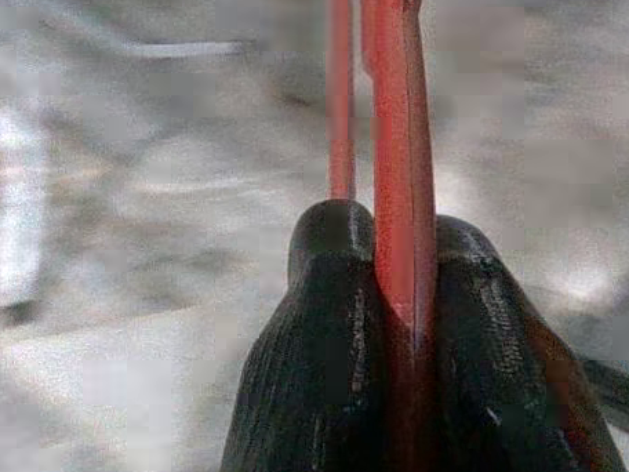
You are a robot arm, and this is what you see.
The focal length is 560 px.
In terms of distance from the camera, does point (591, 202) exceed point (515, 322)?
Yes.
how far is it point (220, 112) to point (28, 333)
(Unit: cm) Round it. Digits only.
43
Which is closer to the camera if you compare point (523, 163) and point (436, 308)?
point (436, 308)
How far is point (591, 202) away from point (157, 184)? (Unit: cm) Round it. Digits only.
67
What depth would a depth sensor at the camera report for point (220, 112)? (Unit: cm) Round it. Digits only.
94
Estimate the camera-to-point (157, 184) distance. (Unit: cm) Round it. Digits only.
90
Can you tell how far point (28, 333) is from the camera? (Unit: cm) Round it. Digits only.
83
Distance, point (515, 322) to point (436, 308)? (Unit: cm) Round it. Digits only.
1
